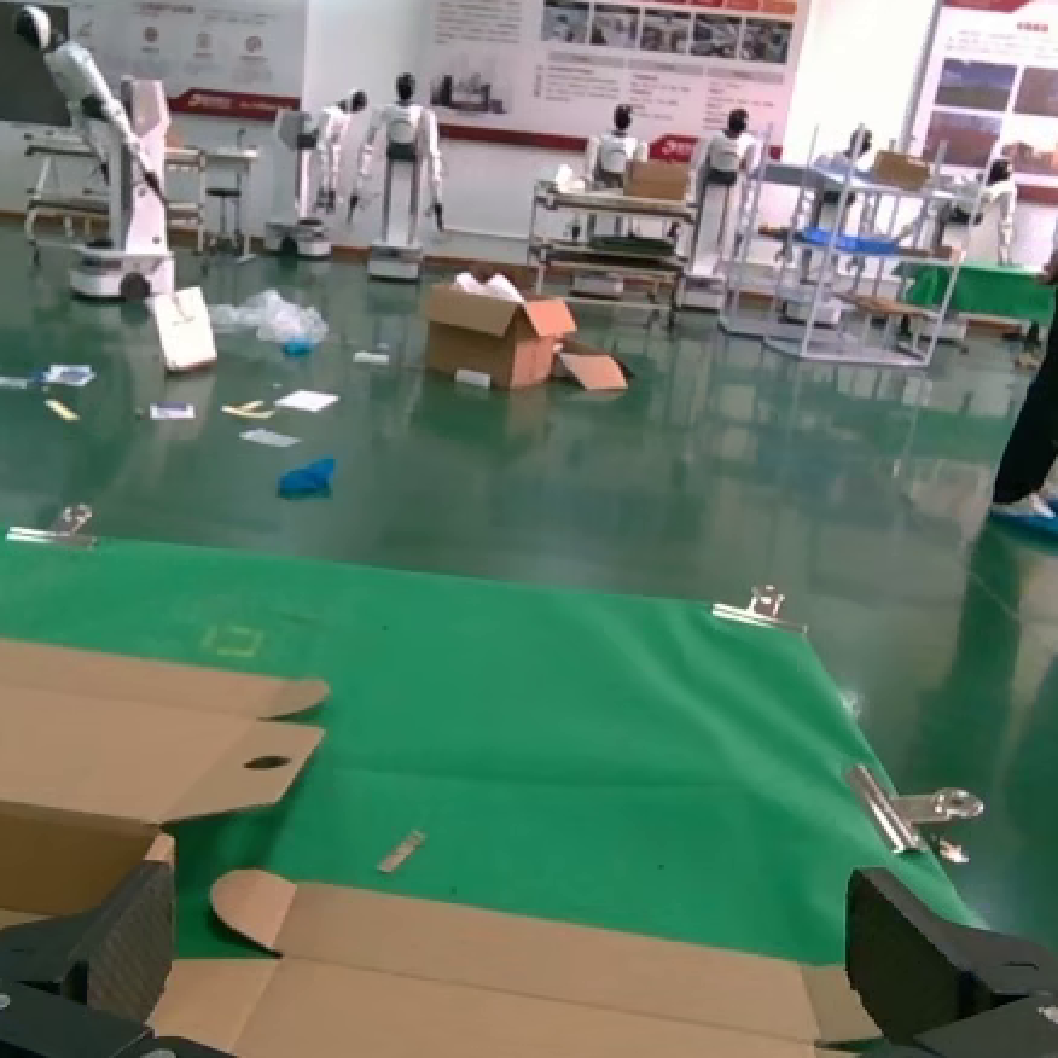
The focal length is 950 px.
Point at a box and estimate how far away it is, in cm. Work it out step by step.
Pixel: (501, 339)
Opposite edges: (427, 331), (554, 346)
Size in the image = sqrt((554 - 427)**2 + (346 - 331)**2) = 128 px
Actual size ~ 63.1 cm
Distance = focal length * actual size / size in the image = 950 * 63.1 / 128 = 468.3 cm
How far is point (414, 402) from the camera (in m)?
4.169
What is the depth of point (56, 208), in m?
6.586
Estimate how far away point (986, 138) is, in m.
5.894
